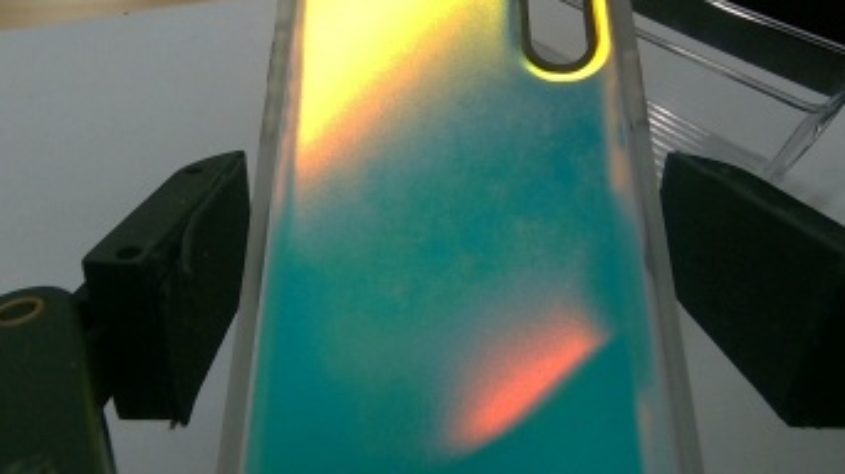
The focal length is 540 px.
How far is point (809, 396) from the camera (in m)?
0.072
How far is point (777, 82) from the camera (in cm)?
28.8
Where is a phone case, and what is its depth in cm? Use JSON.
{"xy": [458, 344], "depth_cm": 8.1}
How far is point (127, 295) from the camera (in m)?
0.065
